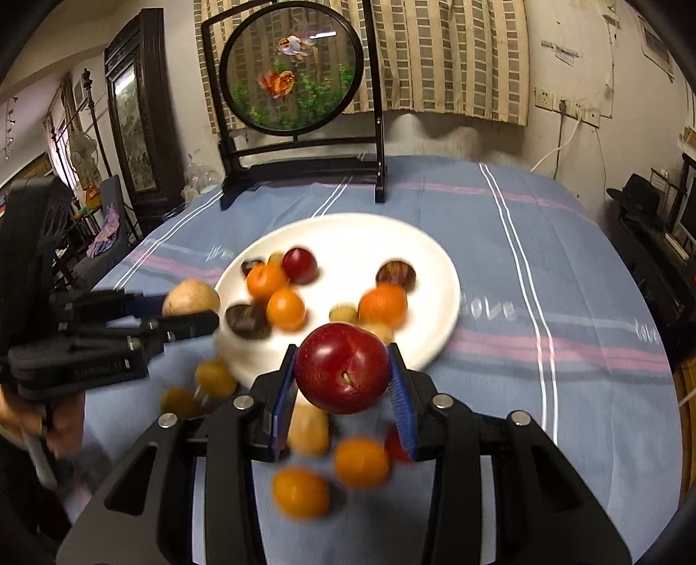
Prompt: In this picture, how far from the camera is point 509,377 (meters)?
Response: I'd estimate 0.188 meters.

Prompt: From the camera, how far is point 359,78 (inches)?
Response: It's 14.7 inches away.

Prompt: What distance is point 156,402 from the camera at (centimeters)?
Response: I'd estimate 20.3 centimeters.

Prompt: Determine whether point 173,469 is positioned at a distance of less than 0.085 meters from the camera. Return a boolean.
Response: True

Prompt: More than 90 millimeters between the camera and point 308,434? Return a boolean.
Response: True

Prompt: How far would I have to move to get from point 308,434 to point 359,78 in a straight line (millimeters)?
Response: It's about 516 millimeters.

